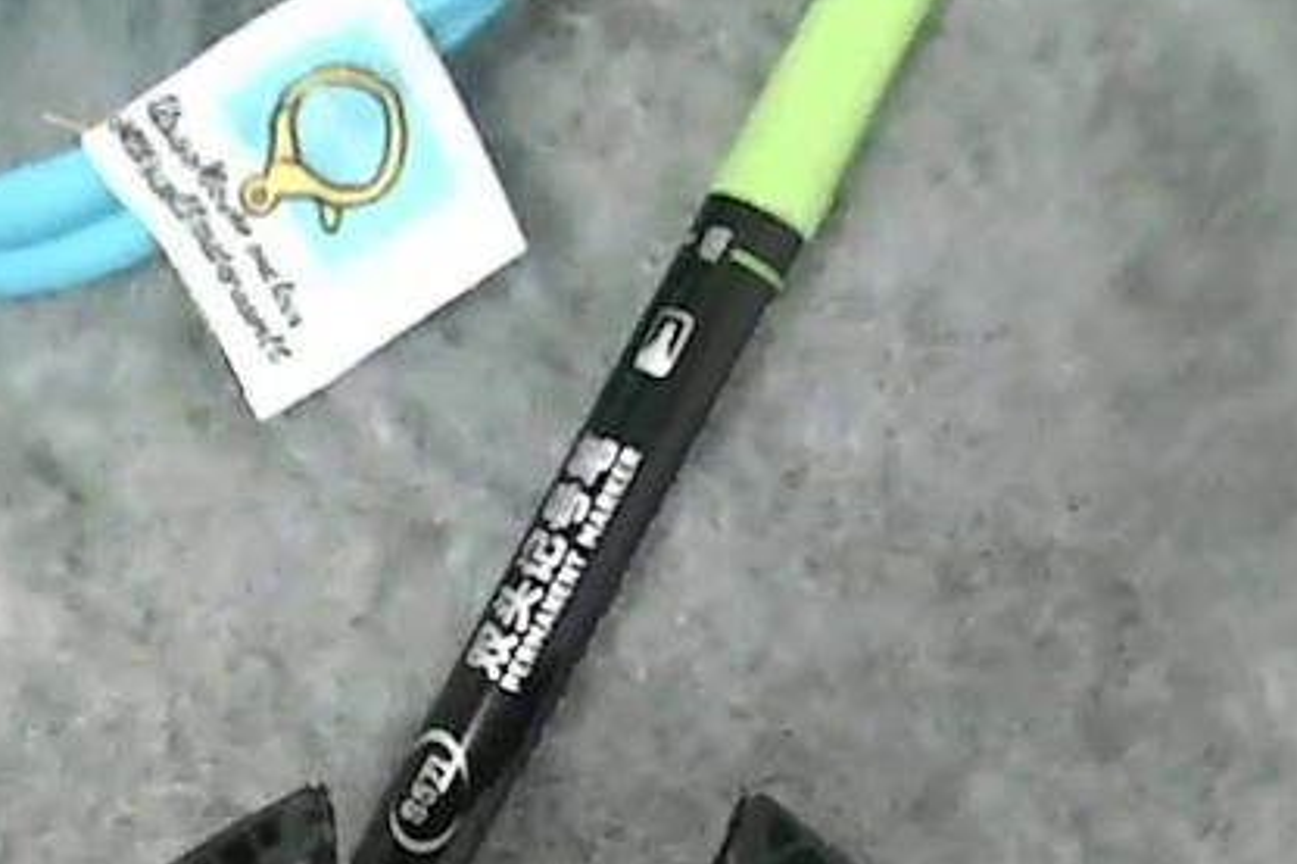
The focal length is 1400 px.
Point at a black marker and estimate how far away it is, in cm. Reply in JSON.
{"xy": [587, 587], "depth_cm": 13.1}
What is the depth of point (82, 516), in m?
0.132
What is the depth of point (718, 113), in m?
0.131
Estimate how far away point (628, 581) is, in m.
0.137
